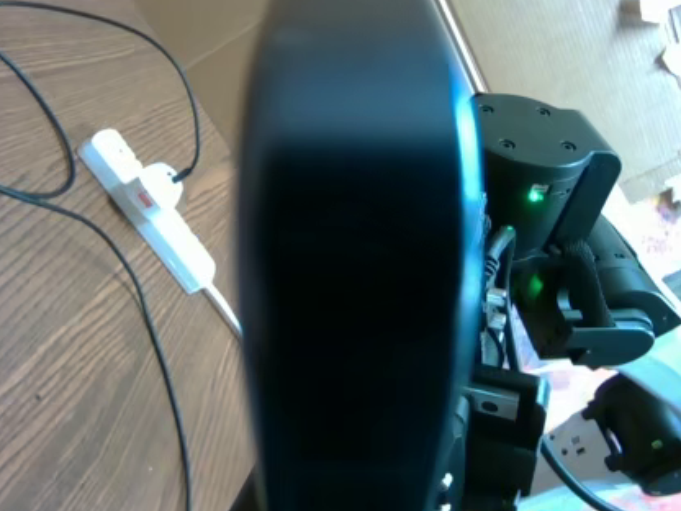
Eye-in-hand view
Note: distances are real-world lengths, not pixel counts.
* **point-to-point distance pixel (x=678, y=46)–pixel (x=554, y=136):** 880 mm
* **camera depth of pixel (x=678, y=46):** 880 mm
* **closer: pixel (x=54, y=172) or pixel (x=166, y=66):** pixel (x=54, y=172)
* **more remote of pixel (x=634, y=320) and pixel (x=35, y=447):** pixel (x=35, y=447)
